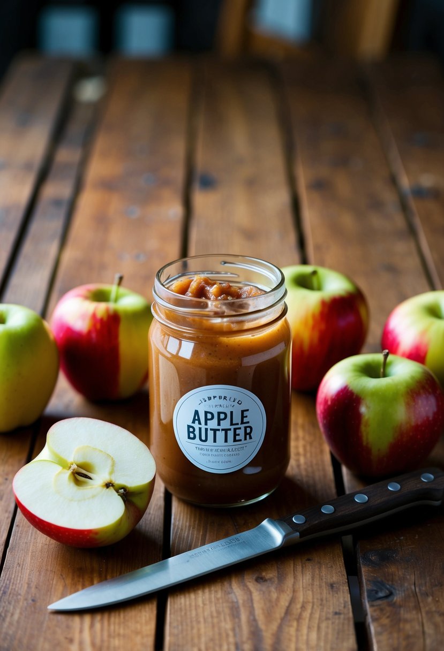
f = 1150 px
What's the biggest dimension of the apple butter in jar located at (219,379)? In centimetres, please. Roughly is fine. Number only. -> 14
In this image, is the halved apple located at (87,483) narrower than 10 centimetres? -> Yes.
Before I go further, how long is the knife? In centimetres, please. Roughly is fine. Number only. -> 22
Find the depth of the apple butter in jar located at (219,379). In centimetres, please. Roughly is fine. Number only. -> 63
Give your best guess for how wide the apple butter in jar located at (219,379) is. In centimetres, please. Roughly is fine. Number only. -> 8
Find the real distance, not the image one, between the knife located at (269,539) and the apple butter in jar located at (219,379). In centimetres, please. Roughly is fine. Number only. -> 9
